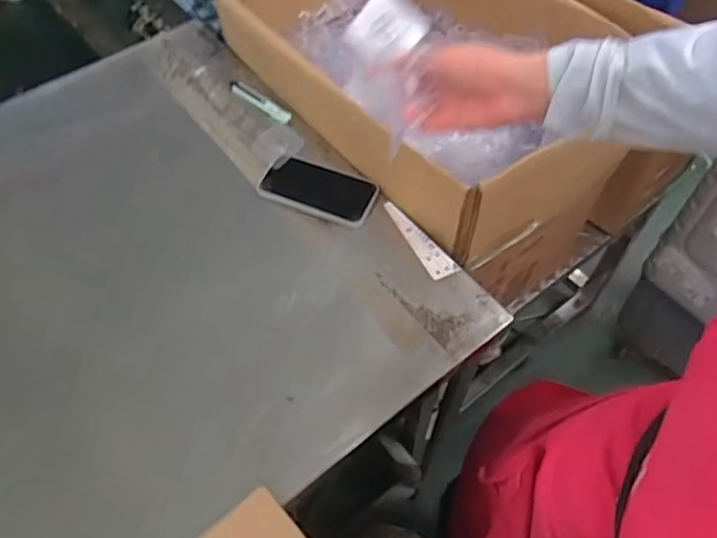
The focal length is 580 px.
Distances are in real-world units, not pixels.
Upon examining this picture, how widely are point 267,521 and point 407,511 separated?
33.65 inches

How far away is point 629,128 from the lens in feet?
1.429

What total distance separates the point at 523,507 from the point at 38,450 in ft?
1.658

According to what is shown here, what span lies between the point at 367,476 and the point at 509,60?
3.318ft

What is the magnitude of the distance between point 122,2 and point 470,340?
6.613 ft

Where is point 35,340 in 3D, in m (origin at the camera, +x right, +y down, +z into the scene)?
(-0.384, 0.085, 0.690)

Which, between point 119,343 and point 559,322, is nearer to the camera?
point 119,343

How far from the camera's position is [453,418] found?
4.371 feet

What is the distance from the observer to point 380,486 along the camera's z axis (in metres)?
1.262

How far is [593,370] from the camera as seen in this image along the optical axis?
140.7cm

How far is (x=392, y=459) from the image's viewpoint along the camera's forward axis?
127.7 centimetres

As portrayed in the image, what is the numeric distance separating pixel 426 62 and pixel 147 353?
0.478 metres

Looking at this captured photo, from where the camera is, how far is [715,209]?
3.327ft

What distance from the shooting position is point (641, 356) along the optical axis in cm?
143.6

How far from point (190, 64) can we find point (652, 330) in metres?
1.222

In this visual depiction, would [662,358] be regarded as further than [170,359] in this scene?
Yes

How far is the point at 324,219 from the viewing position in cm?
72.0

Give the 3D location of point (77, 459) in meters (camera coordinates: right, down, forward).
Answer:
(-0.308, 0.208, 0.632)

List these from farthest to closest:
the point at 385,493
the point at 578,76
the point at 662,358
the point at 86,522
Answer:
the point at 662,358 > the point at 385,493 > the point at 86,522 > the point at 578,76

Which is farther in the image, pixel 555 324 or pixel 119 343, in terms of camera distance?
pixel 555 324

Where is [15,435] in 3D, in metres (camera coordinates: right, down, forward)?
(-0.374, 0.181, 0.631)

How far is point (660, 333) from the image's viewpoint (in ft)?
4.642

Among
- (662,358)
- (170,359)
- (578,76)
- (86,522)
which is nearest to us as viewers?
(578,76)
